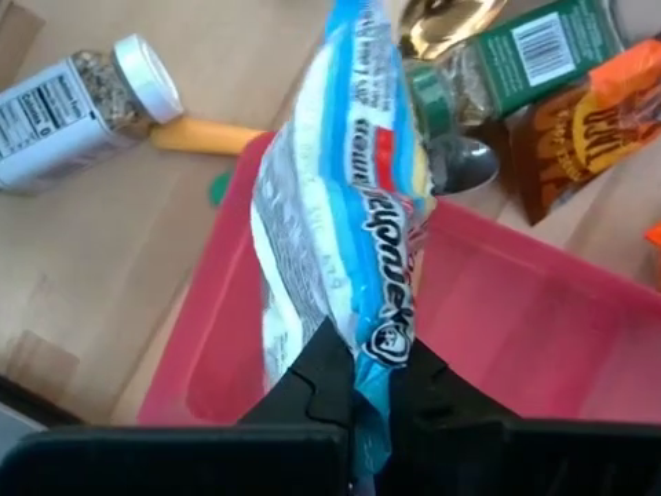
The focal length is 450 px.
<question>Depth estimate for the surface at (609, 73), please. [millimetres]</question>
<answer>222</answer>
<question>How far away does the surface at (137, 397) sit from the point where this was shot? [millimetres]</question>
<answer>273</answer>
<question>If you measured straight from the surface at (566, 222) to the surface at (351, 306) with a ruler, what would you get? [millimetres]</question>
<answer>236</answer>
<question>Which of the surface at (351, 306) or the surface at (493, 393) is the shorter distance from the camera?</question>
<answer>surface at (351, 306)</answer>
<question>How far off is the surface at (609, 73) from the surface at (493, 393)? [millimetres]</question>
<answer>188</answer>
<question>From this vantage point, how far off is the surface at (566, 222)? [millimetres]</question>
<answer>274</answer>
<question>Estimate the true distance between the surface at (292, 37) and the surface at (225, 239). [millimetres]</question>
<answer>122</answer>
